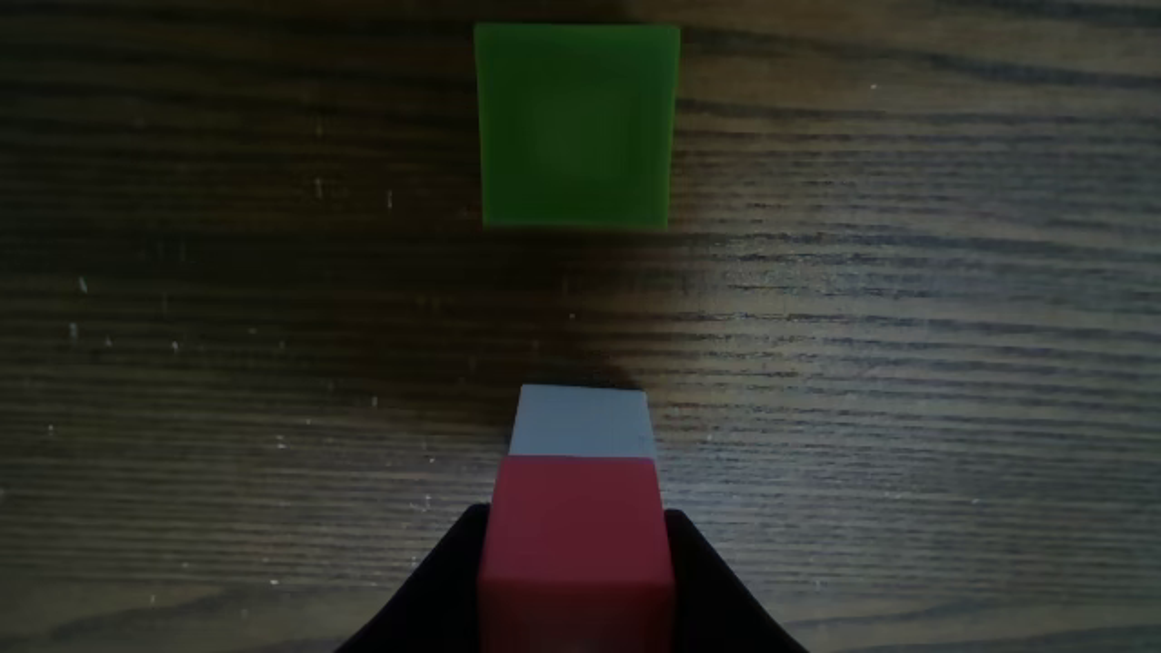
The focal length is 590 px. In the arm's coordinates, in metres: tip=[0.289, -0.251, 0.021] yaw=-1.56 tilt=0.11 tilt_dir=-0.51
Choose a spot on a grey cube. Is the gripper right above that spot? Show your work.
Grey cube: pixel (581, 421)
Going straight down, the gripper lands at: (570, 441)
Offset right in the image ≈ 0.002 m
Offset up in the image ≈ 0.012 m
Image right, in the arm's axes = (cos(yaw), sin(yaw)) = (cos(-1.56), sin(-1.56)) = (0.011, -1.000)
Image up, in the arm's axes = (-sin(yaw), cos(yaw)) = (1.000, 0.011)
Move = offset right × image right + offset up × image up = 0.002 × (0.011, -1.000) + 0.012 × (1.000, 0.011) = (0.012, -0.002) m
Goal = tip + move = (0.289, -0.251) + (0.012, -0.002) = (0.301, -0.253) m
Length of the move = √(0.012² + (-0.002)²) = 0.012 m
Lined up (within 0.02 m)? 0.012 < 0.02, so yes
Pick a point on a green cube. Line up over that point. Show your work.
Green cube: pixel (577, 124)
Going straight down, the gripper lands at: (570, 441)
Offset right in the image ≈ 0.002 m
Offset up in the image ≈ 0.065 m
Image right, in the arm's axes = (cos(yaw), sin(yaw)) = (cos(-1.56), sin(-1.56)) = (0.011, -1.000)
Image up, in the arm's axes = (-sin(yaw), cos(yaw)) = (1.000, 0.011)
Move = offset right × image right + offset up × image up = 0.002 × (0.011, -1.000) + 0.065 × (1.000, 0.011) = (0.065, -0.001) m
Goal = tip + move = (0.289, -0.251) + (0.065, -0.001) = (0.354, -0.252) m
Length of the move = √(0.065² + (-0.001)²) = 0.065 m
Lined up to begin with (within 0.02 m)? 0.065 ≥ 0.02, so no
